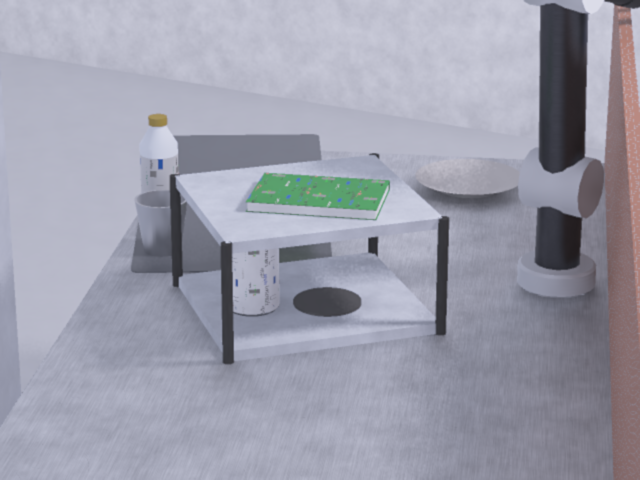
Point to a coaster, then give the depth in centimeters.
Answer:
[327, 301], 255.7 centimeters

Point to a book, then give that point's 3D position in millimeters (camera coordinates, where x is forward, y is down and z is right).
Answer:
(318, 196), at (2478, -59, -2)

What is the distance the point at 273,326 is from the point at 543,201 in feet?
1.401

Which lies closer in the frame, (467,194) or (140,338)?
(140,338)

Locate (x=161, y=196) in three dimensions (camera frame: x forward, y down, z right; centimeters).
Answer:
(279.0, -6.6, -24.0)

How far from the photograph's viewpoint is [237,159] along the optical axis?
317.9 cm

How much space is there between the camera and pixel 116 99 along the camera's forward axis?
557.8 centimetres

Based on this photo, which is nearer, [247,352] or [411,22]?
[247,352]

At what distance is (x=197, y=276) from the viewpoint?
265.2cm

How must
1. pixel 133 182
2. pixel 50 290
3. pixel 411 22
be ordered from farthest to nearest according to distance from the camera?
pixel 411 22, pixel 133 182, pixel 50 290

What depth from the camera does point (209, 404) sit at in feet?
7.552

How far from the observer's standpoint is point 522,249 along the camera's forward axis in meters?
2.793

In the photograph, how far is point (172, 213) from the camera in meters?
2.614

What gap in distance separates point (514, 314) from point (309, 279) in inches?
11.81

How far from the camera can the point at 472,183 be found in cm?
305.9

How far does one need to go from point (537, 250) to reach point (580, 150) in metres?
0.165

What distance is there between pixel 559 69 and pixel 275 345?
54.0cm

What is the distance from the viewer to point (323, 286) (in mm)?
2618

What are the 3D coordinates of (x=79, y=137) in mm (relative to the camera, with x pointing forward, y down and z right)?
(5234, -291, -684)
